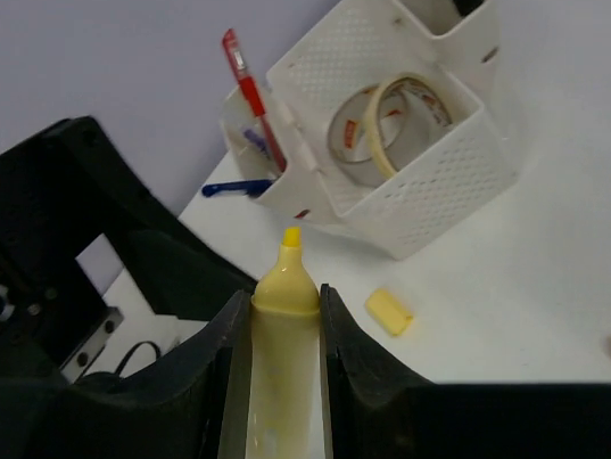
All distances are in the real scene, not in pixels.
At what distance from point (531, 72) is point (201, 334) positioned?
1.279 ft

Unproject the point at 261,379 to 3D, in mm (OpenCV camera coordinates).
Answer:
(-15, 49, 146)

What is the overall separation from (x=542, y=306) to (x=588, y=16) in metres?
0.249

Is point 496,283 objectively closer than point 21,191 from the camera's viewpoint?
No

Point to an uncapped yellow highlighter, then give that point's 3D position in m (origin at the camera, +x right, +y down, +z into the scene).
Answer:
(281, 398), at (-0.008, 0.057, 0.149)

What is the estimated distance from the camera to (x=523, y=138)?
36.6cm

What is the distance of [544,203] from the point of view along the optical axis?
0.336m

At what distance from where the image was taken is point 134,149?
0.571 metres

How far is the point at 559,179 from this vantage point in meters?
0.337

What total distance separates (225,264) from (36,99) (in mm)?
419

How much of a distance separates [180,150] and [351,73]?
0.254 m

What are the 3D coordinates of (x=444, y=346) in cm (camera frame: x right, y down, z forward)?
(10.5, 8.9, 33.9)

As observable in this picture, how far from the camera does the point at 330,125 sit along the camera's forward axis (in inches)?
18.02

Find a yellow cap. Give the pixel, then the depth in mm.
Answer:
(389, 311), 363 mm

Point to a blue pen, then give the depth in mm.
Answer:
(236, 188), 325 mm

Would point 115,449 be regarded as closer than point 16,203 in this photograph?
Yes

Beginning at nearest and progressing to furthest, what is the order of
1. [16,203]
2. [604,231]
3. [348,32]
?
1. [16,203]
2. [604,231]
3. [348,32]

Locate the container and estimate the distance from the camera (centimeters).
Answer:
(438, 181), 32.5 centimeters

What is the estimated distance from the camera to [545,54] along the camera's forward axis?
0.385m

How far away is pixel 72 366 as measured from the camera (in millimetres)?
190

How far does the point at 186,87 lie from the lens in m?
0.565

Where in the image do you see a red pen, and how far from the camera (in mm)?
[242, 73], 345 mm
